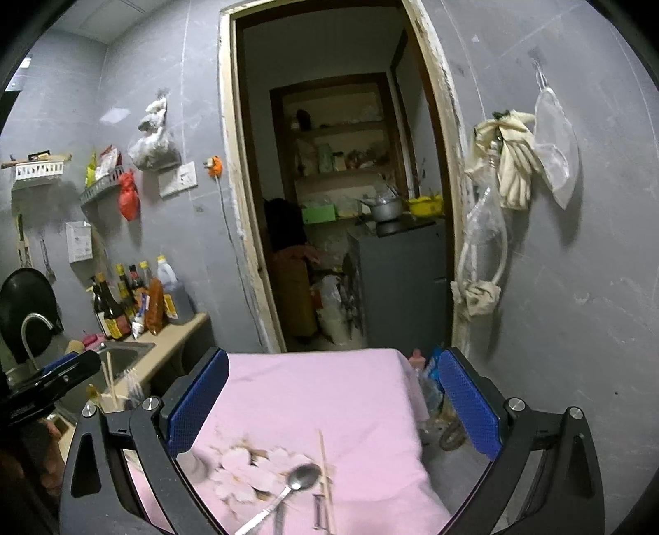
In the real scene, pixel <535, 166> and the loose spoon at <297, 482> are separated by 75.2 centimeters, point to point.
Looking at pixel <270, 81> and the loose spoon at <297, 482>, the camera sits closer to the loose spoon at <297, 482>.
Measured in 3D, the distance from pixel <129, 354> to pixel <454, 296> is 113.1 centimeters.
